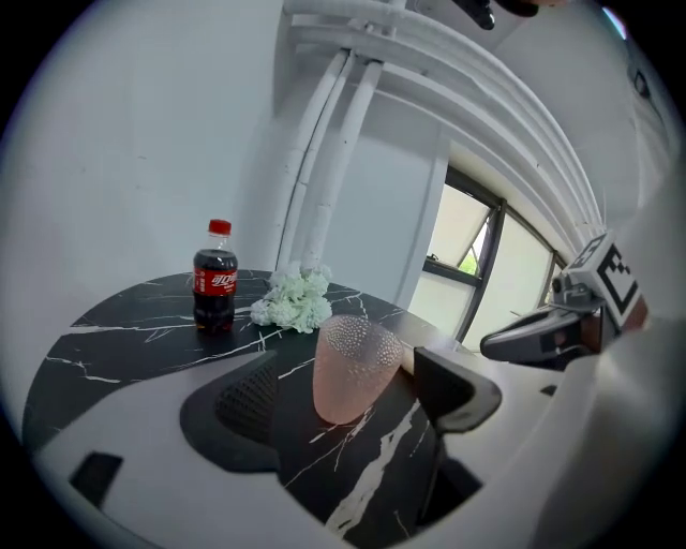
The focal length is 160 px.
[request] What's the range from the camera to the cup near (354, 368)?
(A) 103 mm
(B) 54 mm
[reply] A
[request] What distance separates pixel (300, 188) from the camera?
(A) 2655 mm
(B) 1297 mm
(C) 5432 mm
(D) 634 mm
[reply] D
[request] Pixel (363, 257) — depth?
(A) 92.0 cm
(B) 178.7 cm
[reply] A
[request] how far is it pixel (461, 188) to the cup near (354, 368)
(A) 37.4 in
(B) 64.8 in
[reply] B
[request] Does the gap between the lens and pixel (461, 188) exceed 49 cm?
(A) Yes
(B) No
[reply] A
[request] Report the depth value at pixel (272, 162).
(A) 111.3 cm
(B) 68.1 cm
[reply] B
